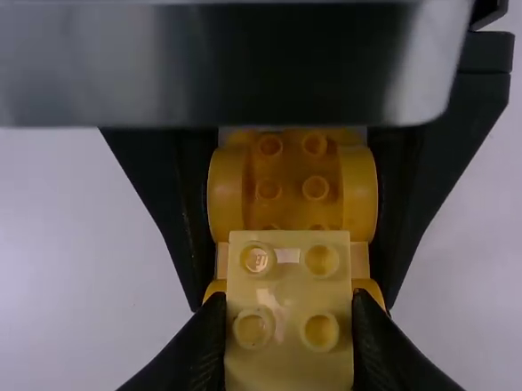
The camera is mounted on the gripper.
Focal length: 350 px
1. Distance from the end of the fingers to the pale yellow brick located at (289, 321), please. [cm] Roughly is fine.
1
